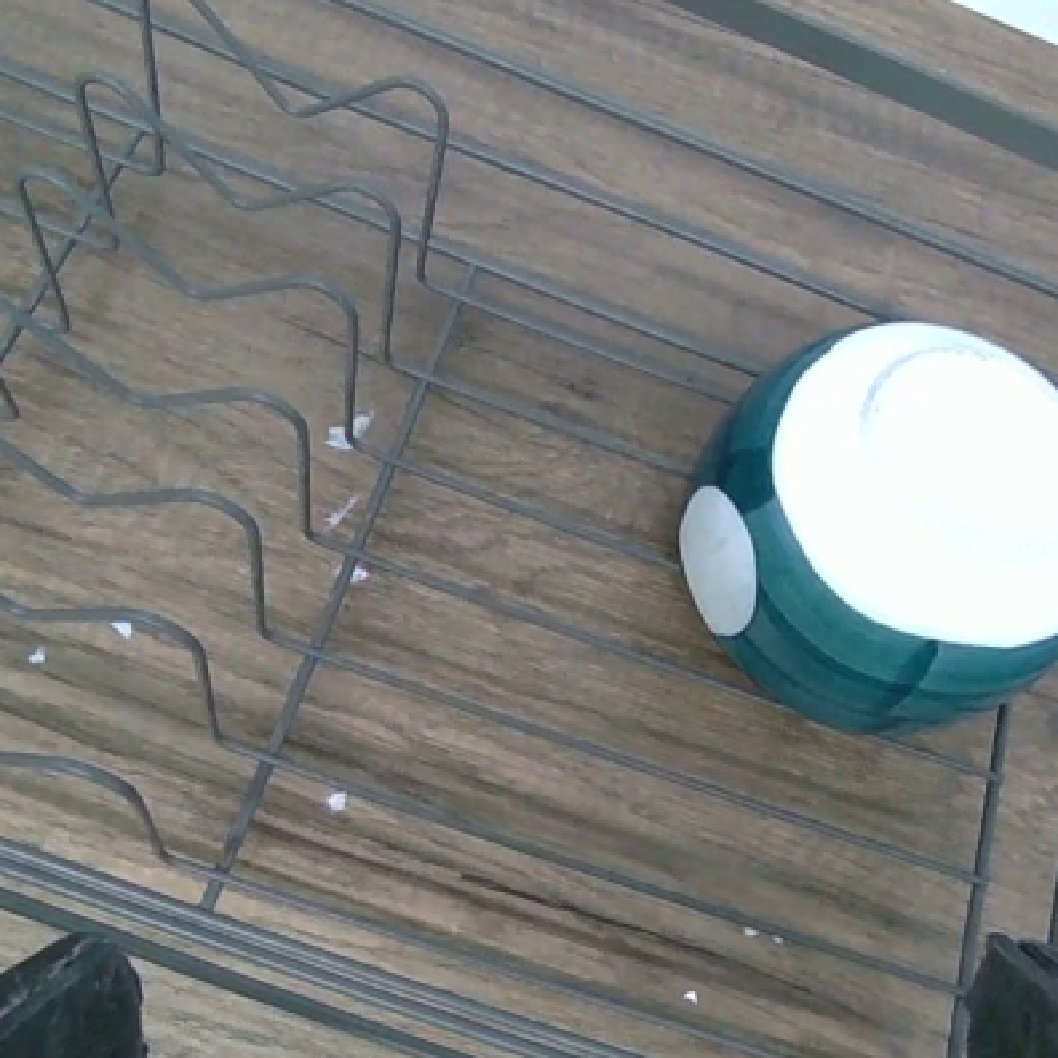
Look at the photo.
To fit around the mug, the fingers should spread 10.7 centimeters.
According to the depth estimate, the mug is 24.5 centimeters from the camera.
